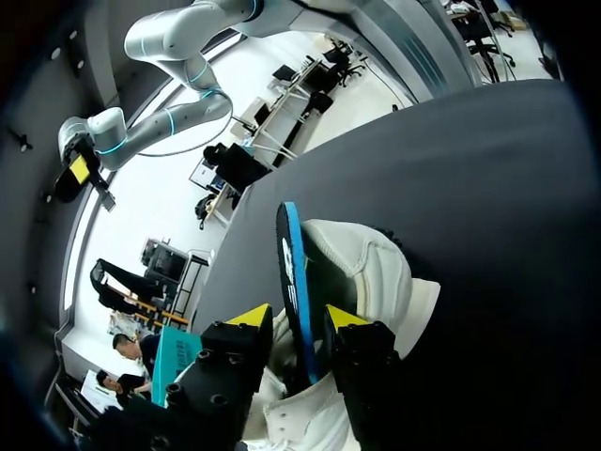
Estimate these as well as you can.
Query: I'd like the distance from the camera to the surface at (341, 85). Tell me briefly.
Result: That's 3.16 m.
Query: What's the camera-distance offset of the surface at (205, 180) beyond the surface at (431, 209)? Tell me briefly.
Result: It's 2.52 m deeper.
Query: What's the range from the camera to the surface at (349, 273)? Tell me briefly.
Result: Approximately 0.10 m.
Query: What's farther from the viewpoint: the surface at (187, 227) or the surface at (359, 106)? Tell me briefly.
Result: The surface at (187, 227).
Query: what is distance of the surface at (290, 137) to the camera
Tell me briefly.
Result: 3.51 m from the camera.
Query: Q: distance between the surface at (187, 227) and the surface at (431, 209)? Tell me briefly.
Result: Looks like 3.03 m.
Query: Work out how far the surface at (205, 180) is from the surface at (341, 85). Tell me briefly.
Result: 3.19 m or so.
